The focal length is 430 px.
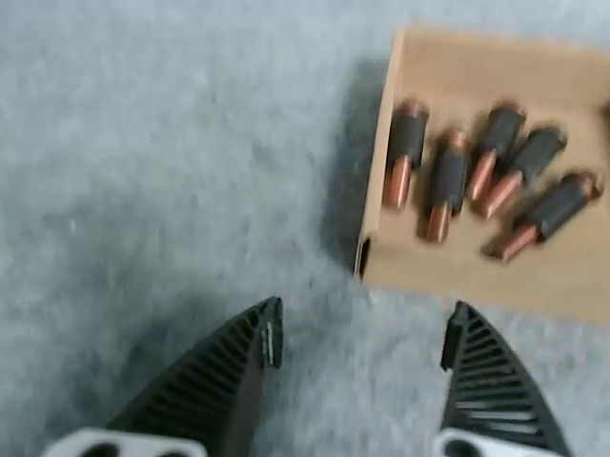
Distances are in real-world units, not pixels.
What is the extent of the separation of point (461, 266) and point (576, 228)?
88mm

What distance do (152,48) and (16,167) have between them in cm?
12.1

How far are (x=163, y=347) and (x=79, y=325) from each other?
38 mm

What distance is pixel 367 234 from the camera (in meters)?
0.163

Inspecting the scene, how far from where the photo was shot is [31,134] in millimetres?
243

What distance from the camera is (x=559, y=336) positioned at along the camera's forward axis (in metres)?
0.181

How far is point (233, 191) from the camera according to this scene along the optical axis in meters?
0.222

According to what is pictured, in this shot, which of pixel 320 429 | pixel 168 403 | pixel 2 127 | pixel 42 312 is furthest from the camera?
pixel 2 127

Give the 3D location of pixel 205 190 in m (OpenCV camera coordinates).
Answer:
(-0.057, -0.020, 0.222)

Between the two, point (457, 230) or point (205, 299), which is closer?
point (205, 299)

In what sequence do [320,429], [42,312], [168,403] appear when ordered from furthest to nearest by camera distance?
[42,312] → [320,429] → [168,403]

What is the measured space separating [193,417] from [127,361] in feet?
0.344

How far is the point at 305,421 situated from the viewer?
0.524 feet

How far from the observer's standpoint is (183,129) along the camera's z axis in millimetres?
248

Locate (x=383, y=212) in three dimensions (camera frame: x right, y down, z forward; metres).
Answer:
(0.034, -0.008, 0.216)

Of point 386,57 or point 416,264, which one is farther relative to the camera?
point 386,57

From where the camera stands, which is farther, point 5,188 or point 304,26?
point 304,26

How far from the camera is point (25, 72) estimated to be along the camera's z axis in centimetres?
27.6

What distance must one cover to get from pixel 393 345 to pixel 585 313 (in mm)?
80

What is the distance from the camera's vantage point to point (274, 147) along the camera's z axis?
0.792ft

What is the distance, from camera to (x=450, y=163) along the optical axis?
22.0cm

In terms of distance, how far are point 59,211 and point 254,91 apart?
0.427 ft

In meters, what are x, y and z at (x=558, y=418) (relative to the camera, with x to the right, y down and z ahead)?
(0.091, 0.072, 0.162)
